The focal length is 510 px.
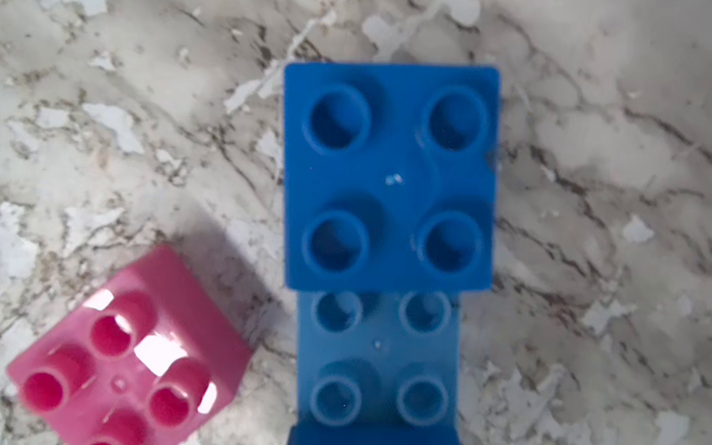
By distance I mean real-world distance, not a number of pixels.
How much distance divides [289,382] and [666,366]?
8.9 centimetres

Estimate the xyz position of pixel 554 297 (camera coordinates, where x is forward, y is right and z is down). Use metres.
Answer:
(0.120, 0.046, 0.016)

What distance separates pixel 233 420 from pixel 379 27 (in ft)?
0.296

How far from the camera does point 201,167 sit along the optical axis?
0.372 feet

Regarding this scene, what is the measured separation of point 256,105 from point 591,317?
0.292ft

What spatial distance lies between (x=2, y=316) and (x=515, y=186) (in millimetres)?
119

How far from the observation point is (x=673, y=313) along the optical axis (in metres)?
0.121

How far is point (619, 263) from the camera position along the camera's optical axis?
0.390 feet

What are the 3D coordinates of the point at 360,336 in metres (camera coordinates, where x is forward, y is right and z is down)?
(0.091, 0.001, 0.018)

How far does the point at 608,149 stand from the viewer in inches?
4.51

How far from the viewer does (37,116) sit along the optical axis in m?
0.111

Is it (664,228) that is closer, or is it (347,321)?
(347,321)

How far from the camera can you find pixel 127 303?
0.096 meters

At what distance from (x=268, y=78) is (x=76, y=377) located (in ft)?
0.218

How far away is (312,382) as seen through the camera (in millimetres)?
93

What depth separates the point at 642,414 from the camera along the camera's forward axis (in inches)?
4.93

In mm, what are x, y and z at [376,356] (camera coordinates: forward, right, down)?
(92, 4, 22)

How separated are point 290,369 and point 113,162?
0.059 meters

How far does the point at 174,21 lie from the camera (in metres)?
0.108

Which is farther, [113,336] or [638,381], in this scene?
[638,381]

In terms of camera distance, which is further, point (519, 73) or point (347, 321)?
point (519, 73)
